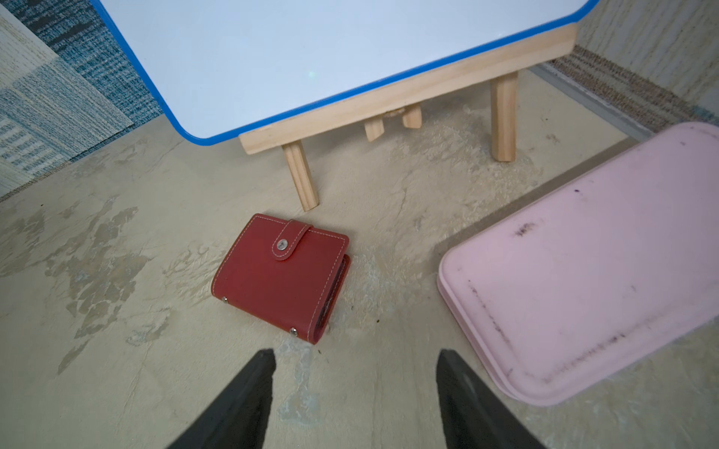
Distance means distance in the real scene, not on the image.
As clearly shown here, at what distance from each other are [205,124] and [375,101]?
132 millimetres

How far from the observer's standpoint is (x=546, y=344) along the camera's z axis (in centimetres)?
13.4

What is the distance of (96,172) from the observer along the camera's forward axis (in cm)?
39.4

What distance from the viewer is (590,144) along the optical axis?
211 mm

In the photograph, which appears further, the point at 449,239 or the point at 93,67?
the point at 93,67

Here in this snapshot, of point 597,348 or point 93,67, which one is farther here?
point 93,67

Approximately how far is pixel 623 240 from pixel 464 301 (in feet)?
0.318

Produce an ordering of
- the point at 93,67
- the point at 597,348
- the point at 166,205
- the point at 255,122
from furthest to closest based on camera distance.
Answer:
1. the point at 93,67
2. the point at 166,205
3. the point at 255,122
4. the point at 597,348

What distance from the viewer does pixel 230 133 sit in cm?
19.9

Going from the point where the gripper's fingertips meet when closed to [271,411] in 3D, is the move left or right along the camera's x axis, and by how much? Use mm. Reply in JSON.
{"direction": "left", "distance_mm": 60}

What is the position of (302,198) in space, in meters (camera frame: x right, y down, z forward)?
(-0.050, -0.021, 0.239)

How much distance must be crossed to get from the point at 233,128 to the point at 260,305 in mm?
131

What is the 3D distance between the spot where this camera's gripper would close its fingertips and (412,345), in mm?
96

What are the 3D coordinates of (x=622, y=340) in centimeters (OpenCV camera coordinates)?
(13.6, 5.6, 12.7)

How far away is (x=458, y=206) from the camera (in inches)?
8.49

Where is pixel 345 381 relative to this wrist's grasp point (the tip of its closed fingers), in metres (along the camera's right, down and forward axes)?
(-0.008, 0.053, 0.082)

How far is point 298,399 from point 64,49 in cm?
55.0

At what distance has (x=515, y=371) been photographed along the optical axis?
0.133 meters

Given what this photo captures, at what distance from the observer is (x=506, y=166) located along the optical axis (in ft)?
0.727

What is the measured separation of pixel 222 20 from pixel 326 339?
21.5 centimetres

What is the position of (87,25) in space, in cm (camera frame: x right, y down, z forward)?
(-38.0, -26.0, 35.6)

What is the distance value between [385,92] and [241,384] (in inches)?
6.50

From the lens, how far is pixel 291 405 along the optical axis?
0.179 meters

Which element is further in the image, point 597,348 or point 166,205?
point 166,205

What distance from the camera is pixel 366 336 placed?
18.7cm

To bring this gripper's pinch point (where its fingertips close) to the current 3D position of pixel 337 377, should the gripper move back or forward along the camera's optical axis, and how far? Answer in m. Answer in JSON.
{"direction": "forward", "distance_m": 0.084}

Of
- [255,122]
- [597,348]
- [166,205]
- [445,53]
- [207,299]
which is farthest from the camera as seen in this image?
[166,205]
